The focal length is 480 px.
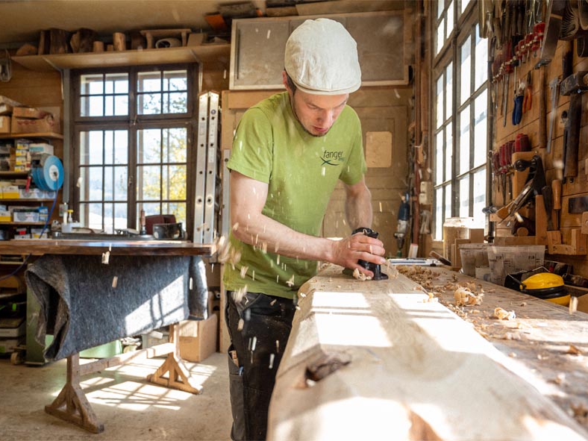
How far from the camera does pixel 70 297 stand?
2764 mm

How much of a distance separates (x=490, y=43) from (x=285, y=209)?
151cm

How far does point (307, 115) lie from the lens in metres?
1.51

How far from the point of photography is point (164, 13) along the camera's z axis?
5.35m

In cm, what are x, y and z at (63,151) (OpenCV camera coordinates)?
(-284, -86, 598)

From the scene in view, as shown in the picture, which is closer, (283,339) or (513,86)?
(283,339)

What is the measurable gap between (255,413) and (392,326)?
93 centimetres

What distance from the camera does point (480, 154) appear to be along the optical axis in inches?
115

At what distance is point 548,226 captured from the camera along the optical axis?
1651mm

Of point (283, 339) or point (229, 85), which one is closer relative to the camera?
point (283, 339)

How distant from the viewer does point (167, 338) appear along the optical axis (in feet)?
15.1

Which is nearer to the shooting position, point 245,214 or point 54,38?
point 245,214

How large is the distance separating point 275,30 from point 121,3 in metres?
1.66

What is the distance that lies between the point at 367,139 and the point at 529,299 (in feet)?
12.8

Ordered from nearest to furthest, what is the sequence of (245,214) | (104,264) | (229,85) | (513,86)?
1. (245,214)
2. (513,86)
3. (104,264)
4. (229,85)

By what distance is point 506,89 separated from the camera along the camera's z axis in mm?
2173

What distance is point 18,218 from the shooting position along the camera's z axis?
19.2 ft

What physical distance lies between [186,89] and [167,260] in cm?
304

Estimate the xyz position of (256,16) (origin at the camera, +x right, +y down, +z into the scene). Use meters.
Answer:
(-0.40, -2.18, 5.19)

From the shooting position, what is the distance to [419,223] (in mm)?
4506

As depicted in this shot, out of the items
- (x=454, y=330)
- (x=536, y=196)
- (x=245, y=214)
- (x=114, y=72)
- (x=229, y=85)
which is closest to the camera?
(x=454, y=330)

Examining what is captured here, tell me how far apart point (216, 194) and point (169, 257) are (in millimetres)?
1821

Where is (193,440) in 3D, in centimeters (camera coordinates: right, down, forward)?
(-57, 126, 277)
